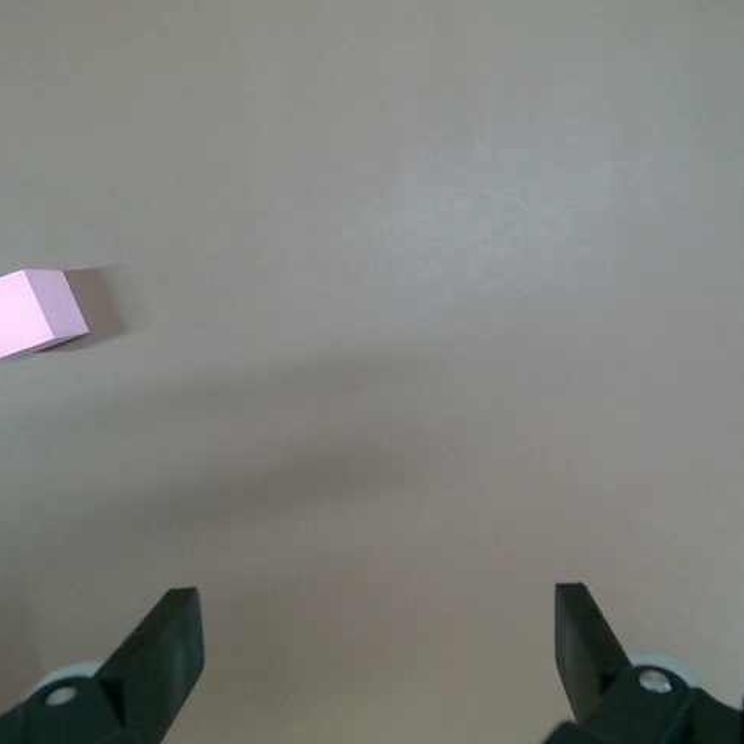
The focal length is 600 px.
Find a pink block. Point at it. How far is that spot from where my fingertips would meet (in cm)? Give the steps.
Where the fingertips would meet: at (381, 592), depth ≈ 16.4 cm
Pink block: at (22, 310), depth ≈ 50.0 cm
Forward = object depth - fingertip depth = 50.0 - 16.4 = 33.6 cm
Right of the fingertips ≈ -32.4 cm
Down from the fingertips ≈ -11.3 cm
Straight-line distance = √(forward² + right² + down²) = √(33.6² + (-32.4)² + (-11.3)²) = 48.0 cm
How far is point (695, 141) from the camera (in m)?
0.56
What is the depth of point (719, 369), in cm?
59.2
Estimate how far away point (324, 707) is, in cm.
62.7
